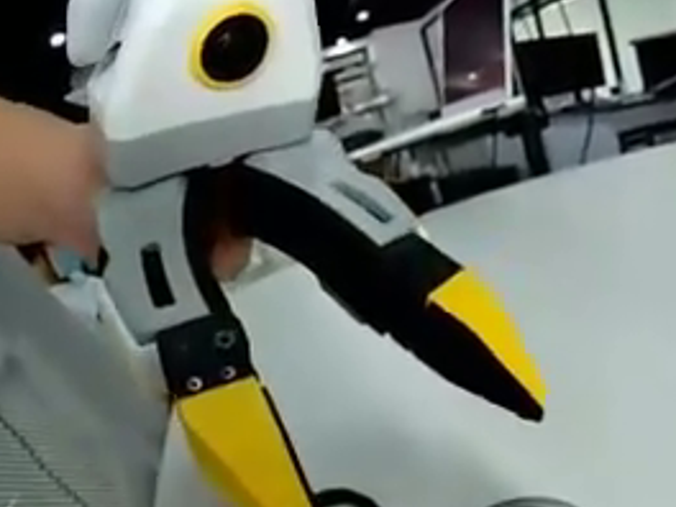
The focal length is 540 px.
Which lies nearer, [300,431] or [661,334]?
[661,334]

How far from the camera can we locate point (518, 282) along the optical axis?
0.34 meters

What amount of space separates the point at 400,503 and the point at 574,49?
260.7 centimetres

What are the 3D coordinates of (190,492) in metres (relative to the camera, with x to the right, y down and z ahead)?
(-0.077, 0.106, 0.235)

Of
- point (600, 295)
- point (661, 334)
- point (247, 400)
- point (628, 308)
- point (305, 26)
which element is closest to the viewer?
point (247, 400)

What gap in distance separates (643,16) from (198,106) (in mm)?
3777

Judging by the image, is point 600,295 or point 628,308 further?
point 600,295

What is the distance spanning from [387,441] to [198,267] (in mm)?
115

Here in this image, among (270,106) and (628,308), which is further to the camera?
(628,308)

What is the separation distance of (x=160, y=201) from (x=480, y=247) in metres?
0.34

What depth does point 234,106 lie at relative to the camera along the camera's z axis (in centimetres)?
16.6

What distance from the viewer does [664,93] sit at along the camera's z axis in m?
1.86

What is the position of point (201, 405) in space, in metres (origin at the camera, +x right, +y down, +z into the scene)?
(-0.035, 0.034, 0.125)

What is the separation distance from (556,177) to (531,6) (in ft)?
12.36

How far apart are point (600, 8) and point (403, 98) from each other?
1765 millimetres

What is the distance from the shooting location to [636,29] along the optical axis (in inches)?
120.42

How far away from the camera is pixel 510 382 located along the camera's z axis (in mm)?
143

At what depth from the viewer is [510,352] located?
0.15 m

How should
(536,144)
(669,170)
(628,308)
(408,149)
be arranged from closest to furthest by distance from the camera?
(628,308), (669,170), (408,149), (536,144)

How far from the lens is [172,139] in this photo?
160 millimetres

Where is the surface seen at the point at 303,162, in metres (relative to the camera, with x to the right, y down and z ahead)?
(-0.013, -0.031, 0.189)

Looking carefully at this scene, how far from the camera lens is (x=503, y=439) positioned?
189 mm

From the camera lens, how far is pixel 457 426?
0.685ft
